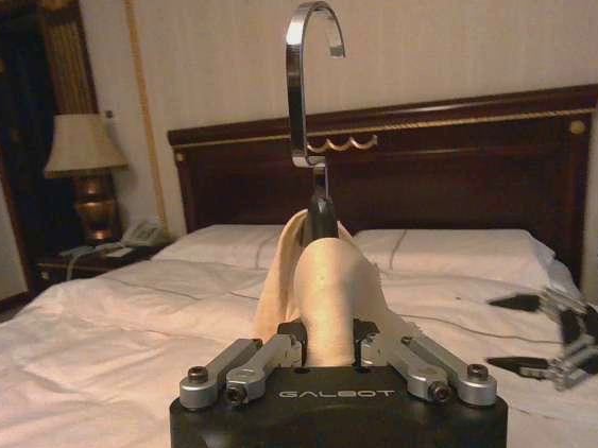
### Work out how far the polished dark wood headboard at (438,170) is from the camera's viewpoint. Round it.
About 6 ft from the camera.

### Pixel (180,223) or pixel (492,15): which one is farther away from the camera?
I'd go with pixel (180,223).

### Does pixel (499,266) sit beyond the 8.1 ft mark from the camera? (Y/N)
N

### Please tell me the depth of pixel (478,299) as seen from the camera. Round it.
It's roughly 3 ft from the lens.

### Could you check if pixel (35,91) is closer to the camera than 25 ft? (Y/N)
Y

